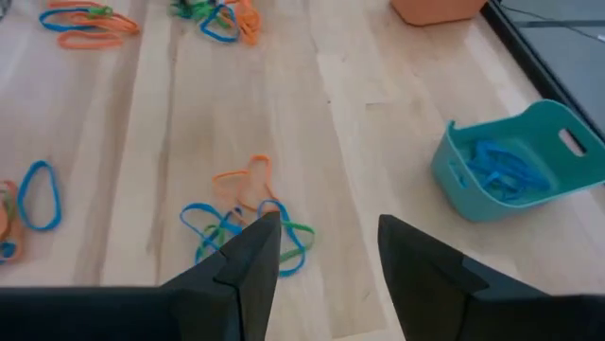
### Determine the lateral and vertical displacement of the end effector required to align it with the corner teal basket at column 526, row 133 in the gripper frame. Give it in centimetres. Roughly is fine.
Right: 25 centimeters, then down: 3 centimeters

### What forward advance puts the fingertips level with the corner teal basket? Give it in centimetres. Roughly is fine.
26 centimeters

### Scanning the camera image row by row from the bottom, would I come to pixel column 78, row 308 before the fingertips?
Yes

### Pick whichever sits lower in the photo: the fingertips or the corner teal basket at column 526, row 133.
The fingertips

